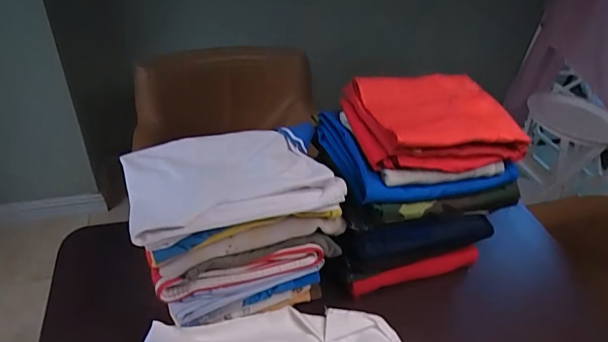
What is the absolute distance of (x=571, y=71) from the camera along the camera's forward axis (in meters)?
2.48

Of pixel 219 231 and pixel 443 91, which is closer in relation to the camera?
pixel 219 231

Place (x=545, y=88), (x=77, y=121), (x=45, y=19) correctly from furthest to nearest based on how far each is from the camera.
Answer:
1. (x=545, y=88)
2. (x=77, y=121)
3. (x=45, y=19)

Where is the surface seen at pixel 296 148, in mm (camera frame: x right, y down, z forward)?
(-12, -38, 732)

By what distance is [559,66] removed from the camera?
250.5 cm

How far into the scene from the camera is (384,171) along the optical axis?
630 millimetres

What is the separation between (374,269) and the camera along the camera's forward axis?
766mm

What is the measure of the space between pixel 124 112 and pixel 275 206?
42.70 inches

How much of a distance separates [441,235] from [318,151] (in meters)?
0.26

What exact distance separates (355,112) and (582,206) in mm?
1204

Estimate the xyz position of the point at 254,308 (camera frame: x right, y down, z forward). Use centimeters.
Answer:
(-7.8, 21.7, 67.8)

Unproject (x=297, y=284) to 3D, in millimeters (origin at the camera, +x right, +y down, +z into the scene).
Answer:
(-10, 180, 682)

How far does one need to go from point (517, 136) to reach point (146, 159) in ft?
1.88

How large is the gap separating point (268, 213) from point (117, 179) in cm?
144.7

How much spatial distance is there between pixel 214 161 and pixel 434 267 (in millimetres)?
458

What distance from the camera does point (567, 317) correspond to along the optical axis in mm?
1621

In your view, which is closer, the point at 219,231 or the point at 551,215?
the point at 219,231

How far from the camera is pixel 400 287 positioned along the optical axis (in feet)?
2.66

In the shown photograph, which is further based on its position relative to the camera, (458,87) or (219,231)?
(458,87)

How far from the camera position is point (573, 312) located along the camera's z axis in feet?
5.28

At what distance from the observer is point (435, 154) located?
24.81 inches

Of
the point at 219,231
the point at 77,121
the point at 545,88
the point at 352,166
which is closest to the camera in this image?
the point at 219,231

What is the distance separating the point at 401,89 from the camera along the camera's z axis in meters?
0.63
